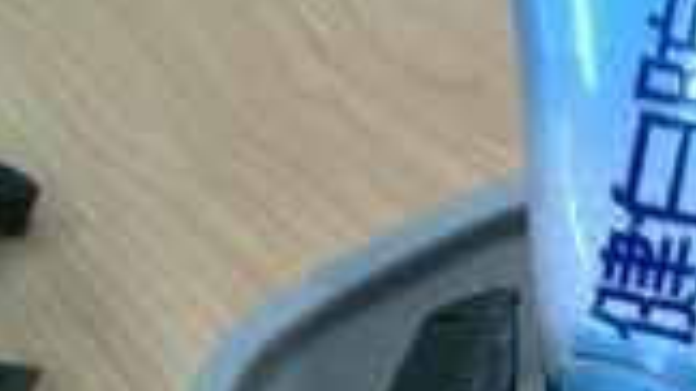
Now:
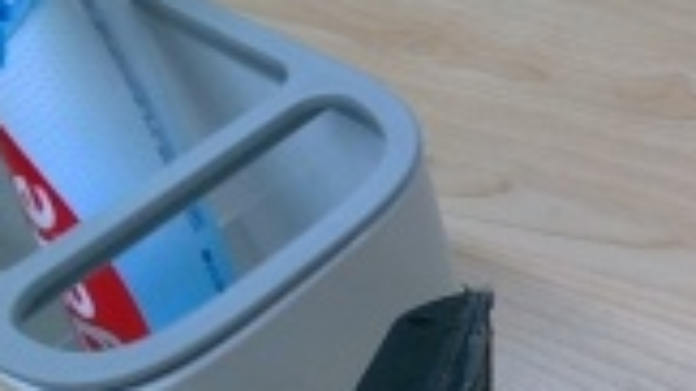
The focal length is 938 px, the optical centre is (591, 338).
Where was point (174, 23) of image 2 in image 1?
out of view
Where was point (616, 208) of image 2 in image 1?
out of view
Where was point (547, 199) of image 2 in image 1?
out of view
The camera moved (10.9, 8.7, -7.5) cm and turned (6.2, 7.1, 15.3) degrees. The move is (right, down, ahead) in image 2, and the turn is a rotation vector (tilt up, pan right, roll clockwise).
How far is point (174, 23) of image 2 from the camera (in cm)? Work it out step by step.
Same point in image 1: out of view, so can't triangulate
Depth ~ 20.4 cm
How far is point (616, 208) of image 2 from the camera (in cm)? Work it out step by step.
Same point in image 1: out of view, so can't triangulate
Depth ~ 30.3 cm
